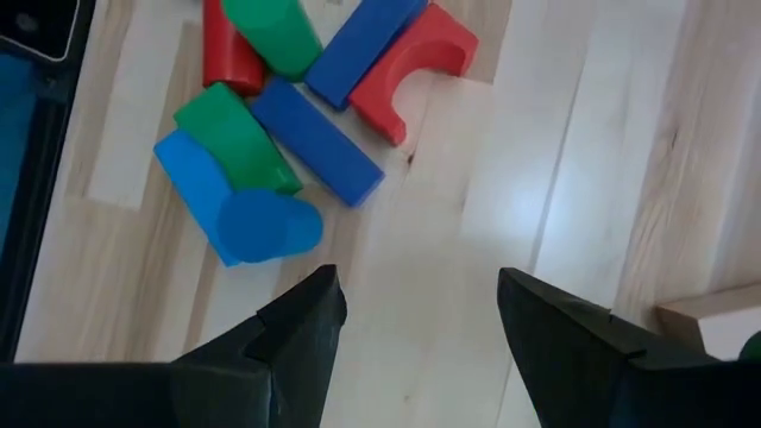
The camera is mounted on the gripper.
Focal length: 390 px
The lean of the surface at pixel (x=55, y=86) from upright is 74°.
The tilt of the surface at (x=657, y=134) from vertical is 90°.
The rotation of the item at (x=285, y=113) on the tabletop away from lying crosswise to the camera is 44°.
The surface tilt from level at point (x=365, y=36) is 1°.
